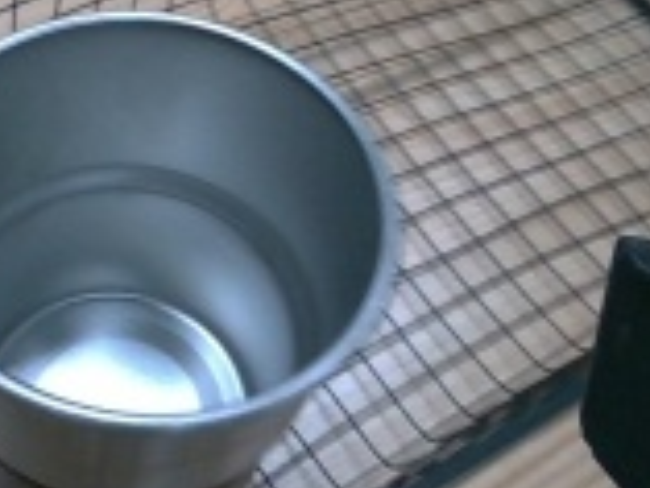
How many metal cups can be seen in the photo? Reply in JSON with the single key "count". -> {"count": 1}
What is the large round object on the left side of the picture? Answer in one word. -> Cup
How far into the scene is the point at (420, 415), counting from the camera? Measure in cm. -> 22.6 cm
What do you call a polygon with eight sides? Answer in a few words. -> An octagon
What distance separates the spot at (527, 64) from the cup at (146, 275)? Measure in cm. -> 16.2 cm
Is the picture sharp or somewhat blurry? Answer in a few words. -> Somewhat blurry
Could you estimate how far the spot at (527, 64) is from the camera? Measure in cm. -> 30.6 cm
